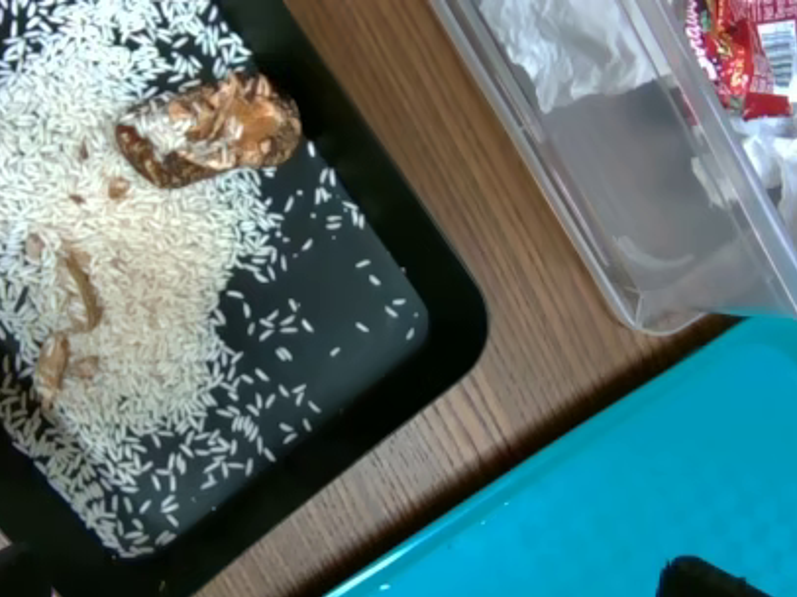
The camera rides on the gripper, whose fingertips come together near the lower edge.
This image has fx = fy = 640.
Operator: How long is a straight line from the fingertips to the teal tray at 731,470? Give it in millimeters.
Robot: 293
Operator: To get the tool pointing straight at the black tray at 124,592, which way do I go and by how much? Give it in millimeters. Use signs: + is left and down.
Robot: (+87, +114)
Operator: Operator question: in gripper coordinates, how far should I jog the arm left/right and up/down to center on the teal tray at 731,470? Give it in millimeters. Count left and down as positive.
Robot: (-189, +119)
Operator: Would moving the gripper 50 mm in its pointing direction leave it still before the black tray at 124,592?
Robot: Yes.
